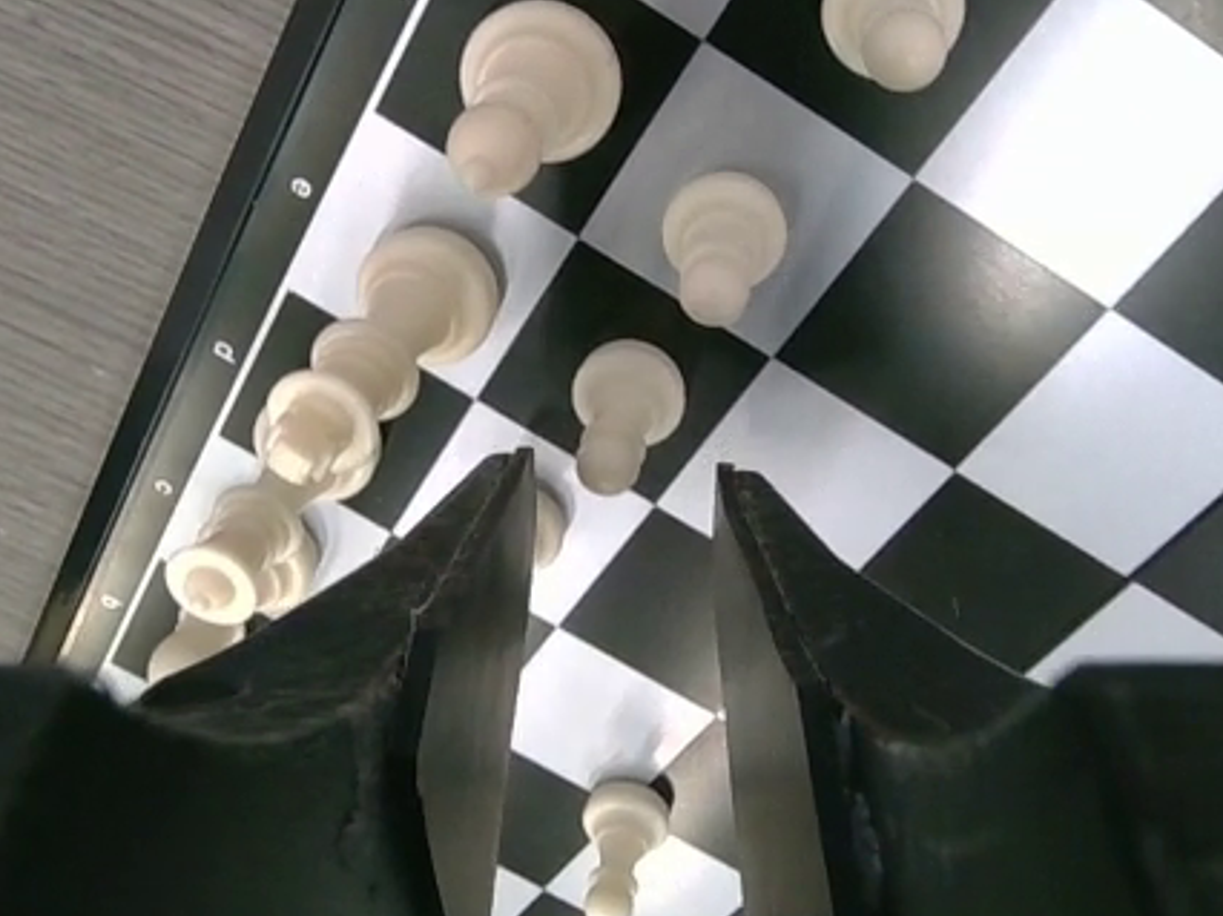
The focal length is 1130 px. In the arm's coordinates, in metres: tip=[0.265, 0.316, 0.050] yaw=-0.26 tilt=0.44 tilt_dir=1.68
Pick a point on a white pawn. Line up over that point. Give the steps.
White pawn: pixel (630, 386)
Spot straight below the gripper: (617, 490)
Gap right in the image ≈ -0.001 m
Gap up in the image ≈ 0.010 m
Image right, in the arm's axes = (cos(yaw), sin(yaw)) = (cos(-0.26), sin(-0.26)) = (0.966, -0.257)
Image up, in the arm's axes = (-sin(yaw), cos(yaw)) = (0.257, 0.966)
Move = gap right × image right + gap up × image up = -0.001 × (0.966, -0.257) + 0.010 × (0.257, 0.966) = (0.002, 0.010) m
Target = tip + move = (0.265, 0.316) + (0.002, 0.010) = (0.267, 0.326) m
Length of the move = √(0.002² + 0.010²) = 0.010 m
Already lined up (within 0.02 m)? 0.010 < 0.02, so yes
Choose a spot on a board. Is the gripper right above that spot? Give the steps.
Board: pixel (1146, 343)
Spot straight below the gripper: (617, 490)
Gap right in the image ≈ 0.067 m
Gap up in the image ≈ 0.019 m
Image right, in the arm's axes = (cos(yaw), sin(yaw)) = (cos(-0.26), sin(-0.26)) = (0.966, -0.257)
Image up, in the arm's axes = (-sin(yaw), cos(yaw)) = (0.257, 0.966)
Move = gap right × image right + gap up × image up = 0.067 × (0.966, -0.257) + 0.019 × (0.257, 0.966) = (0.070, 0.001) m
Target = tip + move = (0.265, 0.316) + (0.070, 0.001) = (0.335, 0.317) m
Length of the move = √(0.070² + 0.001²) = 0.070 m
Lined up (within 0.02 m)? 0.070 ≥ 0.02, so no
